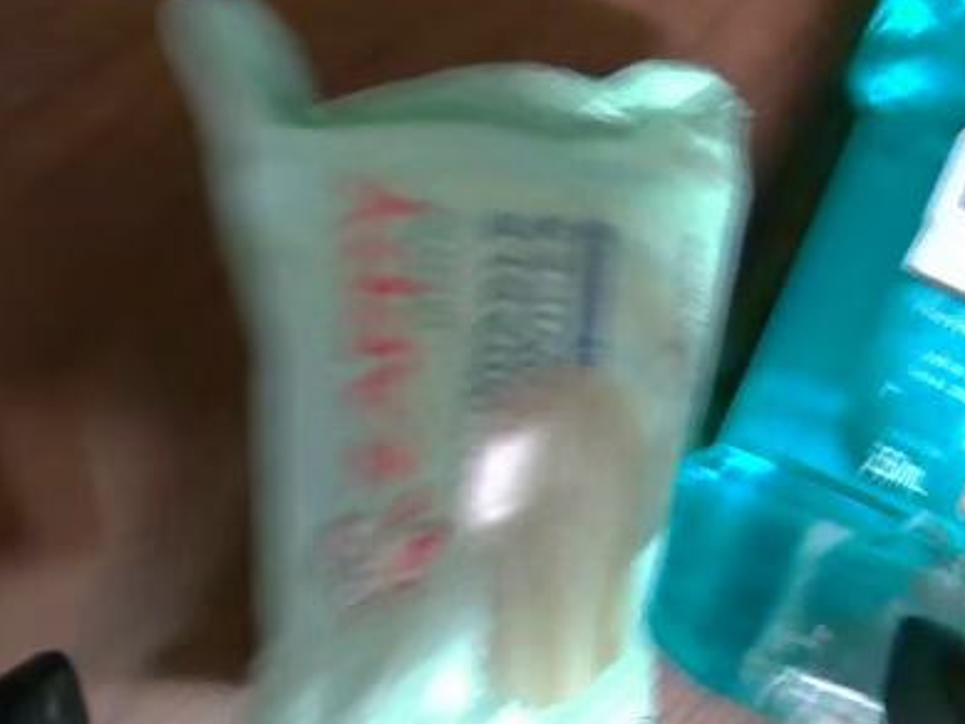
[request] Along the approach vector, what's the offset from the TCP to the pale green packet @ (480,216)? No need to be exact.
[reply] 2 cm
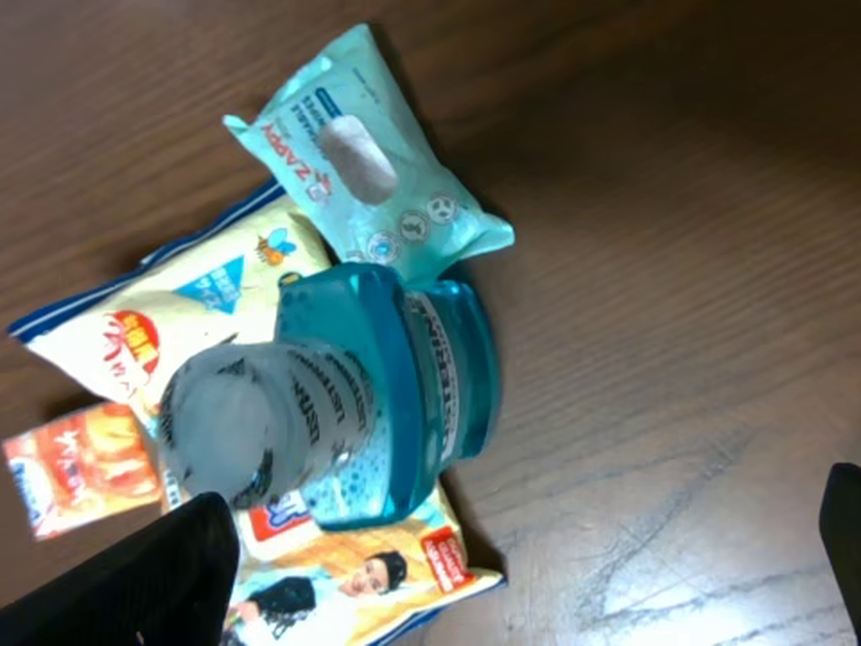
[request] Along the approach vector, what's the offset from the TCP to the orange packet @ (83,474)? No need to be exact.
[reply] 15 cm
